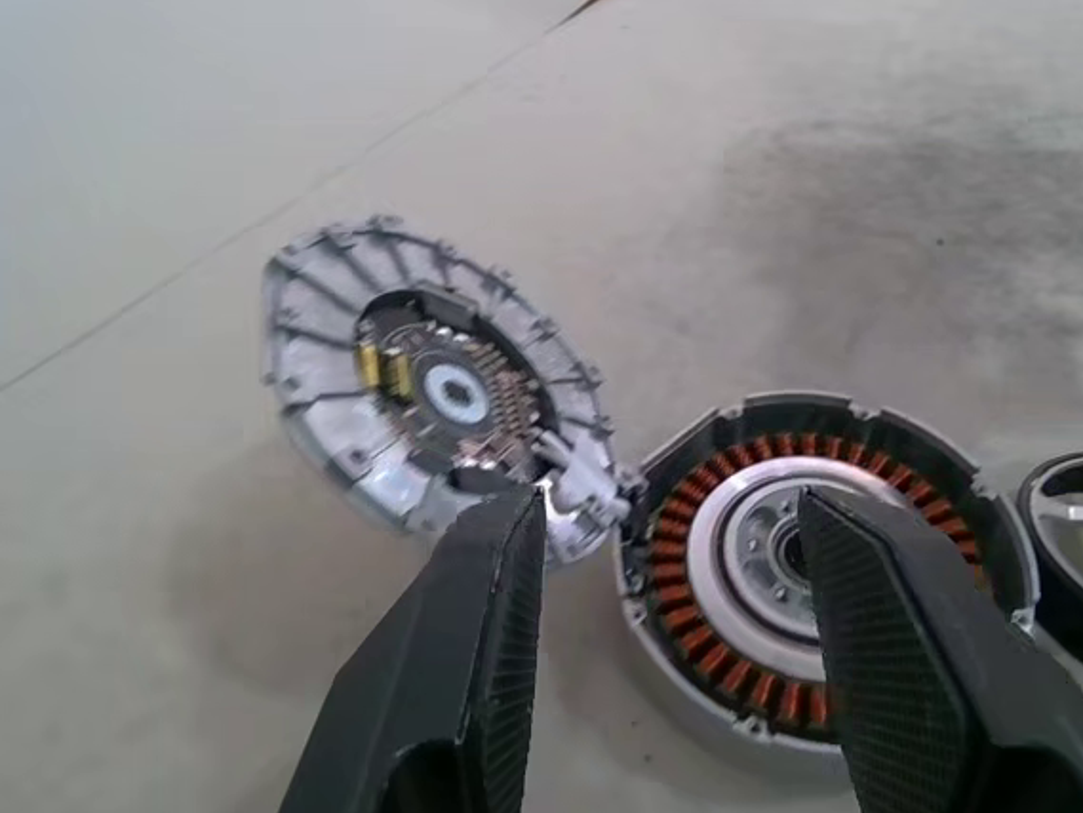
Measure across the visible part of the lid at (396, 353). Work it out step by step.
Actual span ~ 8.4 cm
Endpoints: (289, 246), (592, 549)
Apparent span = sqrt((592 - 289)**2 + (549 - 246)**2) = 429 px
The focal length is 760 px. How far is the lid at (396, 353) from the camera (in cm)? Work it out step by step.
Depth = focal length * actual span / apparent span = 760 * 8.4 / 429 = 14.9 cm
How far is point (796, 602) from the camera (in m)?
0.168
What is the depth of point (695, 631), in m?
0.167
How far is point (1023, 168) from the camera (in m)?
0.321
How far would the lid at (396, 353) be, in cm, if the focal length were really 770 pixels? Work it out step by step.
Depth = focal length * actual span / apparent span = 770 * 8.4 / 429 = 15.1 cm
